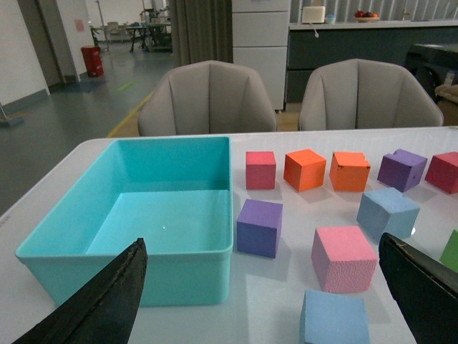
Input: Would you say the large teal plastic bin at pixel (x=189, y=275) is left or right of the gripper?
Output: Left
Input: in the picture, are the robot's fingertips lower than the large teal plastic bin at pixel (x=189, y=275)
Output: No
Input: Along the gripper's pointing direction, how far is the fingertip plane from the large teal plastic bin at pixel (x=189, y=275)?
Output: 0.144 meters
